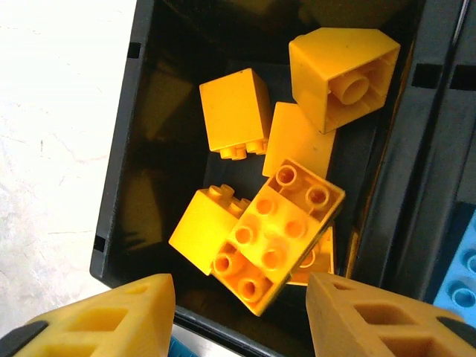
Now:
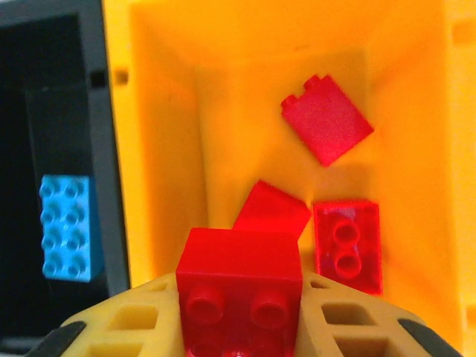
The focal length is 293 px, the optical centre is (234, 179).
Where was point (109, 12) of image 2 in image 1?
out of view
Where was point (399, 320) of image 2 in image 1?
on the gripper
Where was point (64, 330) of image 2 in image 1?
on the gripper
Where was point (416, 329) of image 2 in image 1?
on the gripper
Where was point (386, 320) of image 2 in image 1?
on the gripper
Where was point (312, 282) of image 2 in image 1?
on the gripper
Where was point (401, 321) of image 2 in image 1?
on the gripper
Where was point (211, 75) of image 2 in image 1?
out of view
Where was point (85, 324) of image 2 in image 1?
on the gripper
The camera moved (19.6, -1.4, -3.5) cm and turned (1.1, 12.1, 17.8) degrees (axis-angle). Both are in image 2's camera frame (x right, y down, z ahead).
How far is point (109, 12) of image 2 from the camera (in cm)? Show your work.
In image 1: out of view, so can't triangulate
Depth ≈ 10.4 cm
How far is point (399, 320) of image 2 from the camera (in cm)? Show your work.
In image 1: it moves with the camera, so can't triangulate
Depth ≈ 6.2 cm
